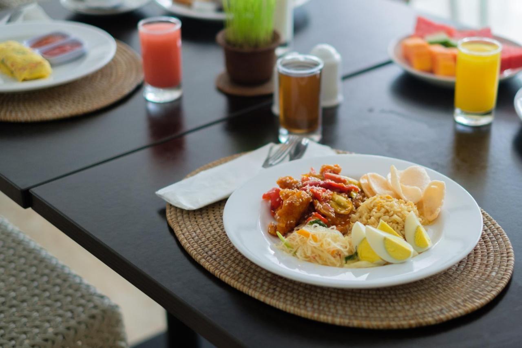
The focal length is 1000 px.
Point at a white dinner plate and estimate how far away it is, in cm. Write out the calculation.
Position in the image: (281, 263)
Edges: (223, 219), (479, 234)
Apparent size = √((479 - 223)² + (234 - 219)²) = 256 px
Physical size ≈ 26.4 cm
Depth = focal length · physical size / apparent size = 1000 · 26.4 / 256 = 103.1 cm
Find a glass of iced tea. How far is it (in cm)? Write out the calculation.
Position in the image: (299, 96)
Edges: (299, 54), (301, 136)
Apparent size = √((301 - 299)² + (136 - 54)²) = 82 px
Physical size ≈ 10.4 cm
Depth = focal length · physical size / apparent size = 1000 · 10.4 / 82 = 126.8 cm
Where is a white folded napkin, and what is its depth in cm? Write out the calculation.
Position in the image: (225, 178)
Edges: (164, 199), (330, 147)
Apparent size = √((330 - 164)² + (199 - 147)²) = 174 px
Physical size ≈ 20.0 cm
Depth = focal length · physical size / apparent size = 1000 · 20.0 / 174 = 114.9 cm
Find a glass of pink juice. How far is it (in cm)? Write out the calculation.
Position in the image: (160, 57)
Edges: (160, 16), (163, 102)
Apparent size = √((163 - 160)² + (102 - 16)²) = 86 px
Physical size ≈ 11.9 cm
Depth = focal length · physical size / apparent size = 1000 · 11.9 / 86 = 138.4 cm
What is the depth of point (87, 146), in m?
1.275
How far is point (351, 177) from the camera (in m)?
1.139
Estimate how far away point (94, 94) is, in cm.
140.3
